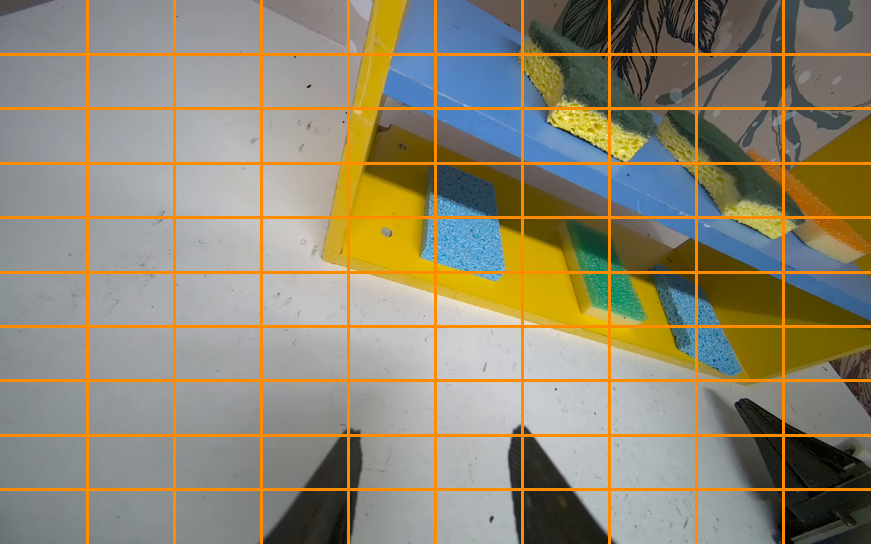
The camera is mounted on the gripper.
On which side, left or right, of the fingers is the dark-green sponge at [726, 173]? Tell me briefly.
Right for the dark-green sponge at [726, 173].
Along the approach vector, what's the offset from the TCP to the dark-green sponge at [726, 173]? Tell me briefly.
Roughly 164 millimetres ahead of the tips.
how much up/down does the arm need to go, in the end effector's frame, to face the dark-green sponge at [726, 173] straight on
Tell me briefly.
Roughly 43 millimetres up.
